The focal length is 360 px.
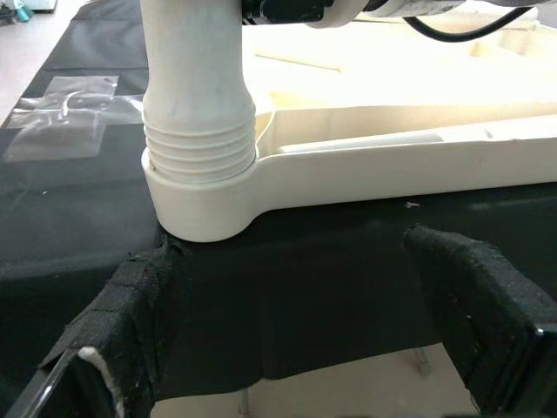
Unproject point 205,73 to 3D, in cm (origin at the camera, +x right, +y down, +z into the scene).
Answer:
(-2.9, -5.6, 14.4)

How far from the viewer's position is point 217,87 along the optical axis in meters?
0.149

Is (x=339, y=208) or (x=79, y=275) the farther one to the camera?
(x=339, y=208)

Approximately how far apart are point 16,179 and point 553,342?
261mm

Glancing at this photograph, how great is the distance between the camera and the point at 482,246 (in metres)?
0.079

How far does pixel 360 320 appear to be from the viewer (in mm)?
233

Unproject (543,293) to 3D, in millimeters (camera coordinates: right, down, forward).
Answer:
(50, 16, 66)

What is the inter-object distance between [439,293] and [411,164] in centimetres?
13.2

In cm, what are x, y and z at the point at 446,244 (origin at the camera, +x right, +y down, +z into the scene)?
(4.1, 0.8, 8.5)

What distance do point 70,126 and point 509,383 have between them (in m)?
0.301

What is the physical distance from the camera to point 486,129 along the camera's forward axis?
0.221 meters

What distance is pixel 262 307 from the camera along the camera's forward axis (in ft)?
0.682

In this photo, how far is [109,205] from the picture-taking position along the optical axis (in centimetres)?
20.2

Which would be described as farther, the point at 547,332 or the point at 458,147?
the point at 458,147

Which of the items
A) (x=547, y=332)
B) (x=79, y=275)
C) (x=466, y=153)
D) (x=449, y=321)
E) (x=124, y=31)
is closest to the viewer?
(x=547, y=332)

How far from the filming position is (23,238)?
179 millimetres

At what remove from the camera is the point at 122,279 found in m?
0.077

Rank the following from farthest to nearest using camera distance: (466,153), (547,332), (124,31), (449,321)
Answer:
(124,31), (466,153), (449,321), (547,332)

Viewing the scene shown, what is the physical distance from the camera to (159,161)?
16.8 centimetres

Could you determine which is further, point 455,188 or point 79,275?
point 455,188

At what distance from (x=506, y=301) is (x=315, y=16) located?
0.436 feet

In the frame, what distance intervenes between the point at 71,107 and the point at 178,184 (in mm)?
189

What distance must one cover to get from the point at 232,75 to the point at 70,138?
167 mm
